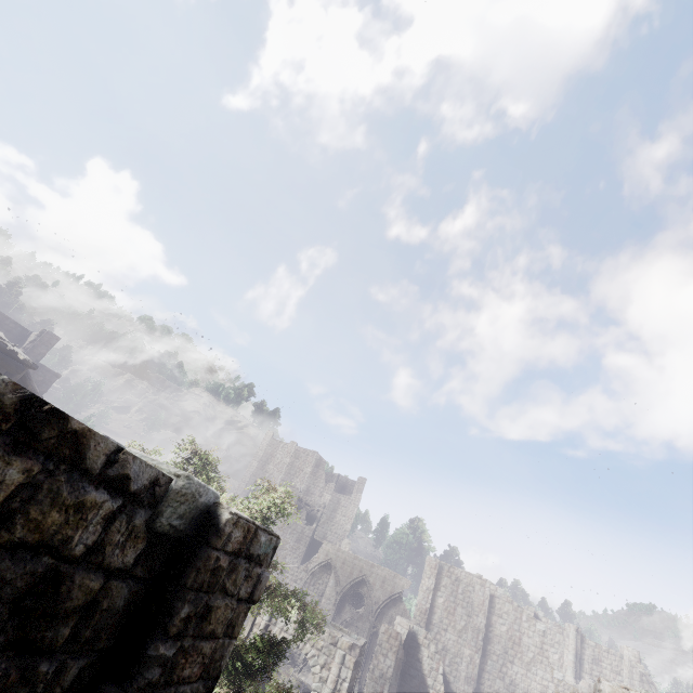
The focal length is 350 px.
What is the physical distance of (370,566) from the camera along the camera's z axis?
37156 mm

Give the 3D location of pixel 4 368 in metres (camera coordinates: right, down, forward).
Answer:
(-16.99, 1.10, 17.23)

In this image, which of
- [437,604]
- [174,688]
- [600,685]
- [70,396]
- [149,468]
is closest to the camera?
[149,468]

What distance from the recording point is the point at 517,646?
30.8 m

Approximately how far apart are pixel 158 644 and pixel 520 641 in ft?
134

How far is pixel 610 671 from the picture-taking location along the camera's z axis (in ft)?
114

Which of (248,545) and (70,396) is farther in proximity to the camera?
(70,396)

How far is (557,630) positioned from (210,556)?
167ft

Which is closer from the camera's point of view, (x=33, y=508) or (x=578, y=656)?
(x=33, y=508)

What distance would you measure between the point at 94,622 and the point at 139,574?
0.36m

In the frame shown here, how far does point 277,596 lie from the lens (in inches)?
356

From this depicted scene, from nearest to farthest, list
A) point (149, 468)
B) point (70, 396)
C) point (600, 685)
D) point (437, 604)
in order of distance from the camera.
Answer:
point (149, 468), point (600, 685), point (437, 604), point (70, 396)

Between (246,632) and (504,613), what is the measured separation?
2690 centimetres

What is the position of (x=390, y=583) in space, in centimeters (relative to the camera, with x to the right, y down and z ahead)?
(456, 2460, 3603)

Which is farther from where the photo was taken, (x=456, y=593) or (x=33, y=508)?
(x=456, y=593)

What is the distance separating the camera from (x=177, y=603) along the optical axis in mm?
2883

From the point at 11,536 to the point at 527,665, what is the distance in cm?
4237

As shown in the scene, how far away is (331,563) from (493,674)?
1695cm

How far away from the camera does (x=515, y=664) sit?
99.0ft

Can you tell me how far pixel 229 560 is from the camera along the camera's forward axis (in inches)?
131

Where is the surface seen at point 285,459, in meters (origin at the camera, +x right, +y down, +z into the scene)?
(-11.07, 20.47, 62.69)

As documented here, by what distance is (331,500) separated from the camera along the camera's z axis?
196 feet

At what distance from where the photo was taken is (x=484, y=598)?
33156 millimetres
